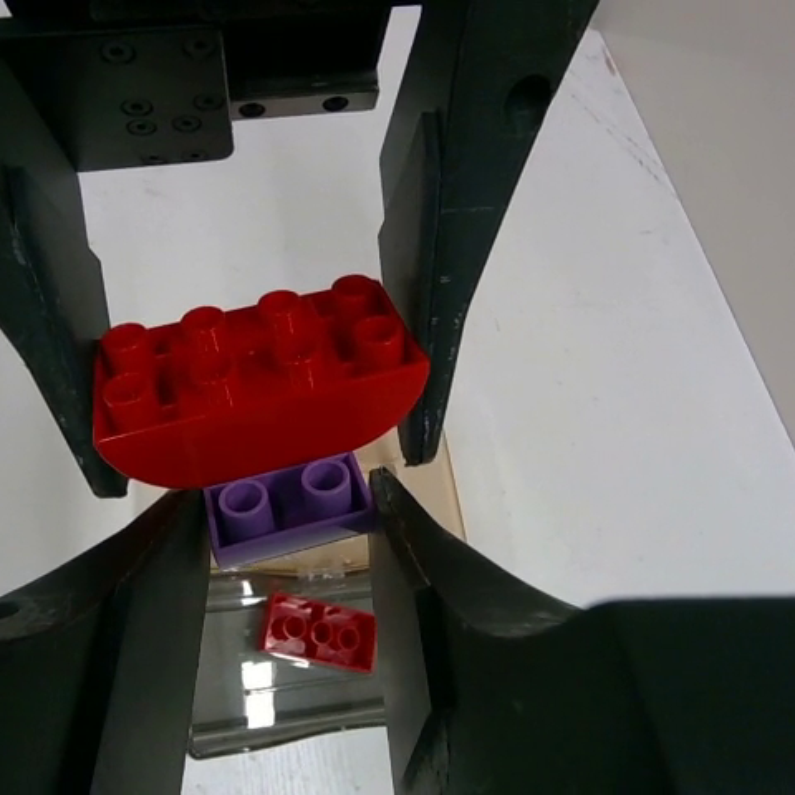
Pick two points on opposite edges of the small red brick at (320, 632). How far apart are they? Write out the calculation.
Real size ≈ 3.3 cm
Opposite edges: (314, 664), (326, 603)
Size in pixels = √((326 - 314)² + (664 - 603)²) = 62 px
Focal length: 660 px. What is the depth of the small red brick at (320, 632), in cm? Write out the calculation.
Distance = focal length × real size / size in pixels = 660 × 3.3 / 62 = 35.1 cm
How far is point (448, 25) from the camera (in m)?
0.101
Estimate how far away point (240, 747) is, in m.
0.350
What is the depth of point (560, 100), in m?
0.677
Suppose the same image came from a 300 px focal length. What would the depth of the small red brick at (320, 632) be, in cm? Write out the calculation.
Distance = focal length × real size / size in pixels = 300 × 3.3 / 62 = 16.0 cm
